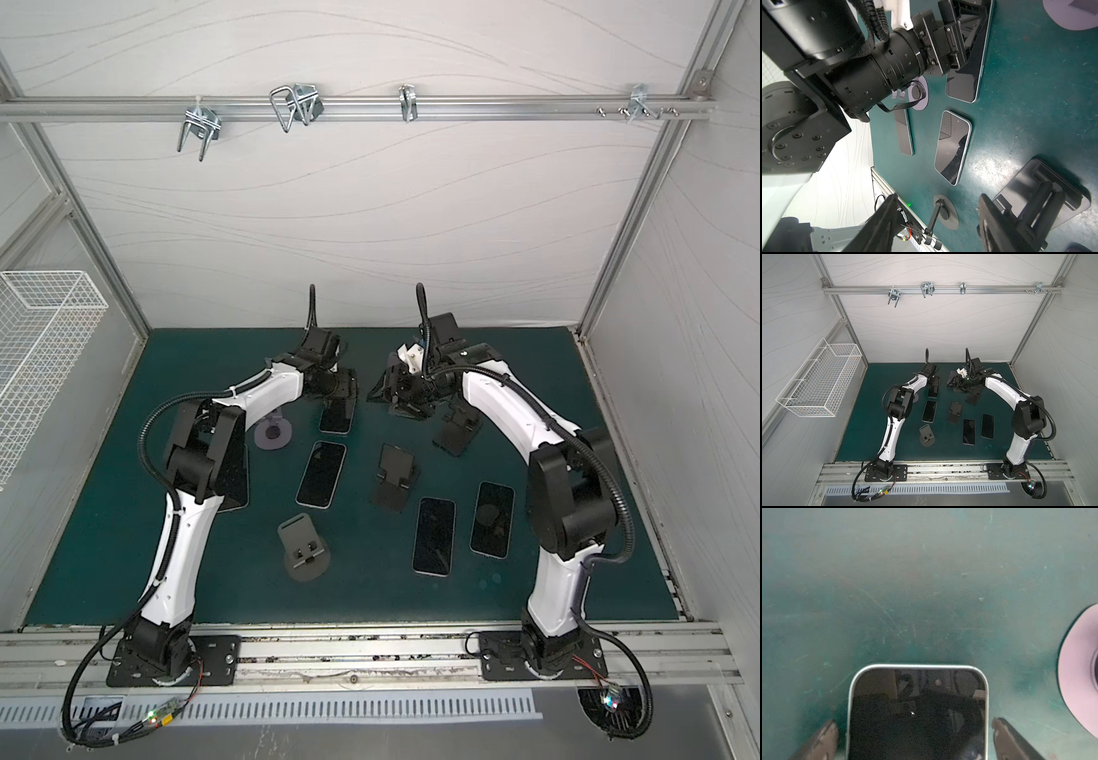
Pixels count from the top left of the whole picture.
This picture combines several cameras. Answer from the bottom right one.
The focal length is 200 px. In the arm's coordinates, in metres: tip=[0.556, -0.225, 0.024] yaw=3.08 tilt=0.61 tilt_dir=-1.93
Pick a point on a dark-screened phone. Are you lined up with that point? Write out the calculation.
Dark-screened phone: at (916, 725)
Going straight down, the gripper lands at: (909, 726)
Gap right in the image ≈ 0.004 m
Gap up in the image ≈ 0.000 m
Image right, in the arm's axes = (cos(yaw), sin(yaw)) = (cos(3.08), sin(3.08)) = (-0.998, 0.062)
Image up, in the arm's axes = (-sin(yaw), cos(yaw)) = (-0.062, -0.998)
Move = gap right × image right + gap up × image up = 0.004 × (-0.998, 0.062) + 0.000 × (-0.062, -0.998) = (-0.004, 0.000) m
Target = tip + move = (0.556, -0.225) + (-0.004, 0.000) = (0.552, -0.225) m
Length of the move = √((-0.004)² + 0.000²) = 0.004 m
Lined up (within 0.02 m)? 0.004 < 0.02, so yes
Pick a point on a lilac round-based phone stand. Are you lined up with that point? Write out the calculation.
Lilac round-based phone stand: at (1079, 694)
Going straight down, the gripper lands at: (909, 726)
Gap right in the image ≈ 0.114 m
Gap up in the image ≈ 0.008 m
Image right, in the arm's axes = (cos(yaw), sin(yaw)) = (cos(3.08), sin(3.08)) = (-0.998, 0.062)
Image up, in the arm's axes = (-sin(yaw), cos(yaw)) = (-0.062, -0.998)
Move = gap right × image right + gap up × image up = 0.114 × (-0.998, 0.062) + 0.008 × (-0.062, -0.998) = (-0.114, -0.001) m
Target = tip + move = (0.556, -0.225) + (-0.114, -0.001) = (0.442, -0.226) m
Length of the move = √((-0.114)² + (-0.001)²) = 0.114 m
Lined up (within 0.02 m)? 0.114 ≥ 0.02, so no
